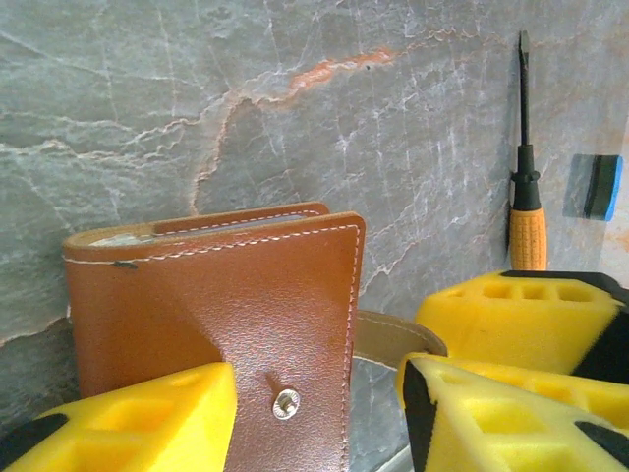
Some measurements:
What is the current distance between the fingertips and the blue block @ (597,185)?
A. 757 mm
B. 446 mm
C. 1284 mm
B.
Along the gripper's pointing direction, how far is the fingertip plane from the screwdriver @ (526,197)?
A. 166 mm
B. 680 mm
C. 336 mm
A.
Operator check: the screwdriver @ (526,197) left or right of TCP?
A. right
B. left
A.
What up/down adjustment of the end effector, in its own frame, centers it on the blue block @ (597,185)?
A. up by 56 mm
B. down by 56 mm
B.
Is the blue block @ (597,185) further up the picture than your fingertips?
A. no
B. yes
B.
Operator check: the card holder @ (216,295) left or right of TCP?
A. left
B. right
A.
